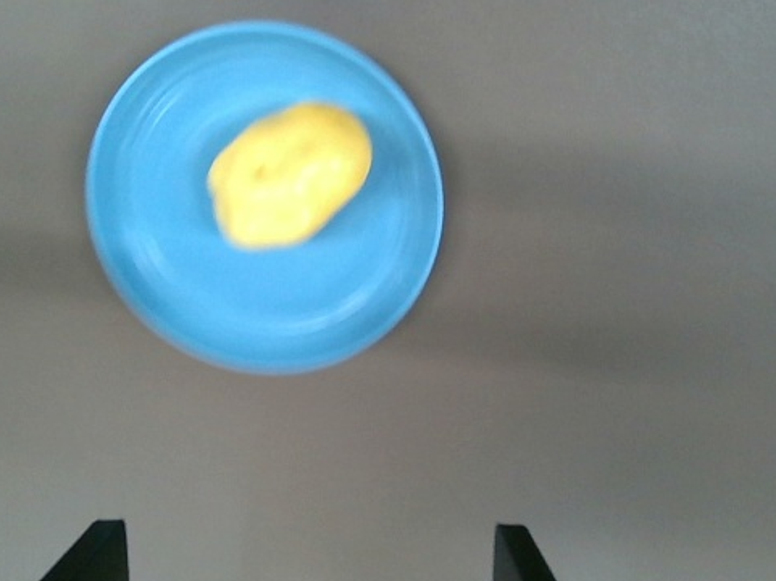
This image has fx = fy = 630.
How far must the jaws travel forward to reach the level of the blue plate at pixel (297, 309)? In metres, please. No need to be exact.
approximately 0.23 m
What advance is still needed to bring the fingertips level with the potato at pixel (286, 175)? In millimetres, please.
approximately 160 mm
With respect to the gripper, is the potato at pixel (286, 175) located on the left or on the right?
left
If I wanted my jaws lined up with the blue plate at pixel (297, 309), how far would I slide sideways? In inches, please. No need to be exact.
left by 1 in
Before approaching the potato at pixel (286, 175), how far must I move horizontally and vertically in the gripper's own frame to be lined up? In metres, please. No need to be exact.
left by 0.02 m, up by 0.11 m
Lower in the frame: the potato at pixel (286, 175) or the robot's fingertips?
the robot's fingertips
